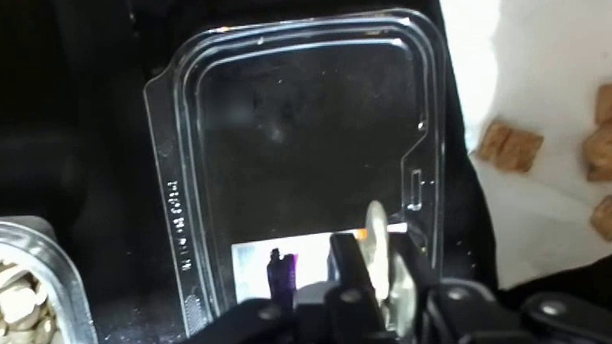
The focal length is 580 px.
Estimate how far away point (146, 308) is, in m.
0.303
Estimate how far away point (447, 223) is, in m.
0.305
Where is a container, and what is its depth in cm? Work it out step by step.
Position in the image: (296, 104)
Edge pixels: (161, 188), (443, 138)
Size in pixels = √((443 - 161)² + (188 - 138)²) = 286 px
Actual size ≈ 14.0 cm
Distance = focal length · actual size / size in pixels = 580 · 14.0 / 286 = 28.4 cm
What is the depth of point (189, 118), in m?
0.268
